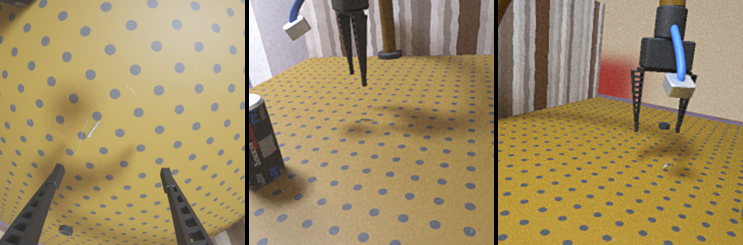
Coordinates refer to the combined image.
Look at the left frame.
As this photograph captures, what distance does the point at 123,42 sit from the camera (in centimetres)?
15.3

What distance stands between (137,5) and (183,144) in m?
0.185

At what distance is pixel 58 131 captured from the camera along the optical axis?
201mm

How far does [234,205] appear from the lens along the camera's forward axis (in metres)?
0.272

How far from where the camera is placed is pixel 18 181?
0.252 metres

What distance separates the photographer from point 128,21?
5.65 inches

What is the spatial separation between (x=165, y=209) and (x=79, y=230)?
0.224 m

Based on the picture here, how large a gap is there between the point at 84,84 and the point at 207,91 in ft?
0.496

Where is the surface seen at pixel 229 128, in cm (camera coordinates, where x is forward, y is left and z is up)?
(19.0, -15.6, -0.9)

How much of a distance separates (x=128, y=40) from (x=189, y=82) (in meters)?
0.085

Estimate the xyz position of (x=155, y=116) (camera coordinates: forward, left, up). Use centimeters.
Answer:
(18.7, -4.0, 0.8)

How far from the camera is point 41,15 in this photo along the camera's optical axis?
139mm

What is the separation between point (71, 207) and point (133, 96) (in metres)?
0.253

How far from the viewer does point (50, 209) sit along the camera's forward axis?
0.931ft

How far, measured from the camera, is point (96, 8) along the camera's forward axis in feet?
0.453

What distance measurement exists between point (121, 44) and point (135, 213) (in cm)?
28.8

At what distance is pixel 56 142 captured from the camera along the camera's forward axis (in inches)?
8.18

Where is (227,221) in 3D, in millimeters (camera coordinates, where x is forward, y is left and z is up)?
(307, -296, -284)
